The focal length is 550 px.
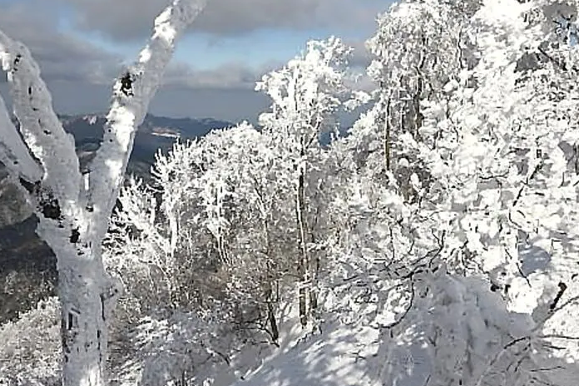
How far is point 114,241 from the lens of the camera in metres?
23.6

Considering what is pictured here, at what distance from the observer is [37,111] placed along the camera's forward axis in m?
4.19

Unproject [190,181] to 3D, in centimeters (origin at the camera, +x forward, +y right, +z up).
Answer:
(2332, -421, 48)

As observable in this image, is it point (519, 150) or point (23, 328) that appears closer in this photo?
point (519, 150)

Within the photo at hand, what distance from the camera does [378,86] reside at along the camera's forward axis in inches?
731

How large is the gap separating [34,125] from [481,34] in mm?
5322

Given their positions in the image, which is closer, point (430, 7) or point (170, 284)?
point (430, 7)

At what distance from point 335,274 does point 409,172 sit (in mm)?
11418

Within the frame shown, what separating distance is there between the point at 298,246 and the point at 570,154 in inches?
445

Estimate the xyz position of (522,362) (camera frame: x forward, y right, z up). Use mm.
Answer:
(3917, 1685, -1221)

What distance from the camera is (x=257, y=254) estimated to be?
2144 centimetres

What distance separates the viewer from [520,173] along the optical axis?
6.92 meters

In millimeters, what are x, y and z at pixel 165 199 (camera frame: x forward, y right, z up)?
(22546, -5080, -251)

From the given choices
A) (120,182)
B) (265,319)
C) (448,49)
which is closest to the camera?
(120,182)

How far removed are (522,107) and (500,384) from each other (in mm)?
3769

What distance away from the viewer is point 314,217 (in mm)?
20621

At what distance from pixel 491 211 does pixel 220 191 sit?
18.4 m

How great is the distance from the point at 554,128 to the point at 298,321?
1581 centimetres

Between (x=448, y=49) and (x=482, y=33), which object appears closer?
(x=482, y=33)

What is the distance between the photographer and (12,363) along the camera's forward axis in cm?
2151

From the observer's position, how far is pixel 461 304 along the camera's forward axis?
13.3ft

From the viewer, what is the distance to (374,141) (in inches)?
920

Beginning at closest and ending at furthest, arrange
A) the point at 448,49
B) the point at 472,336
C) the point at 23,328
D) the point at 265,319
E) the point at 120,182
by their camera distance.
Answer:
the point at 472,336, the point at 120,182, the point at 448,49, the point at 265,319, the point at 23,328
